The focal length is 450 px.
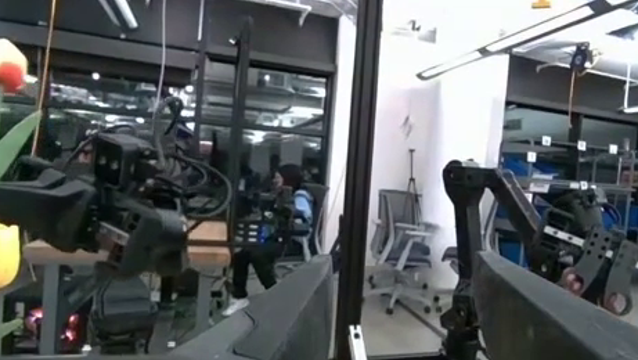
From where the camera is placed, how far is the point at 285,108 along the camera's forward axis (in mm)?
4903

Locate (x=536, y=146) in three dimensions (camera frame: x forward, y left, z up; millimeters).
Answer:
(5101, -2588, 407)

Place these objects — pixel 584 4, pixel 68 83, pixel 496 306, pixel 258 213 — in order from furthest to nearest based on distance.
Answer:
pixel 68 83, pixel 584 4, pixel 258 213, pixel 496 306

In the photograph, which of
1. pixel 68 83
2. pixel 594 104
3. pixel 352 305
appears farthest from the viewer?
pixel 594 104

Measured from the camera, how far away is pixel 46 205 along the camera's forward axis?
39.1 cm

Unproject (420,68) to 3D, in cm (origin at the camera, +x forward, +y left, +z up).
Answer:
(491.6, -112.6, 123.4)

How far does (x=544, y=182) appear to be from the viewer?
16.730ft

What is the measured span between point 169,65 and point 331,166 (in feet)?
6.147

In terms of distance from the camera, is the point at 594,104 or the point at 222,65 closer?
the point at 222,65

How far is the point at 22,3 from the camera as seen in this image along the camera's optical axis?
13.264 ft

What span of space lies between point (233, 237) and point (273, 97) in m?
2.953

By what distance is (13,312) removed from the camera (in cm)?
229.4

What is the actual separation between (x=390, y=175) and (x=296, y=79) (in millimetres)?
1446

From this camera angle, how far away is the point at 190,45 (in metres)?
4.604

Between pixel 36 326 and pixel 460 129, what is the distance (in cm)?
419.1

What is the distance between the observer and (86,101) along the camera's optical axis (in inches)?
164.68

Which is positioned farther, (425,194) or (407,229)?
(425,194)

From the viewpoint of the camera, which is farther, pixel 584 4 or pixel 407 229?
pixel 407 229

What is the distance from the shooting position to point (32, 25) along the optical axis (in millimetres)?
4059

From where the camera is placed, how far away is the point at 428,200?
4.848m

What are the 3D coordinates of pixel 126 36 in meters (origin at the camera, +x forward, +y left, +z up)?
(4.275, 1.720, 1.290)

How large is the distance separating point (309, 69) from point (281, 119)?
619 millimetres

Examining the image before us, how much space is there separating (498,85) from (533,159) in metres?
0.994
